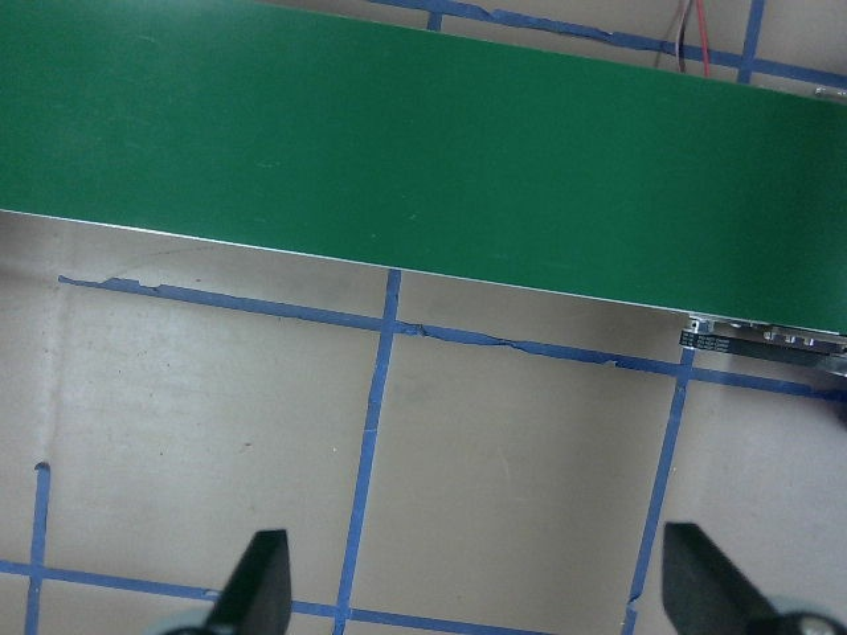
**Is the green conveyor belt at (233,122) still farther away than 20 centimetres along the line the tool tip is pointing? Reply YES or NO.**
YES.

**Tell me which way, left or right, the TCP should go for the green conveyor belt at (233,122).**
left

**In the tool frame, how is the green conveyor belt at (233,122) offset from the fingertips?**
13.4 centimetres to the left / 15.5 centimetres up / 24.6 centimetres forward.

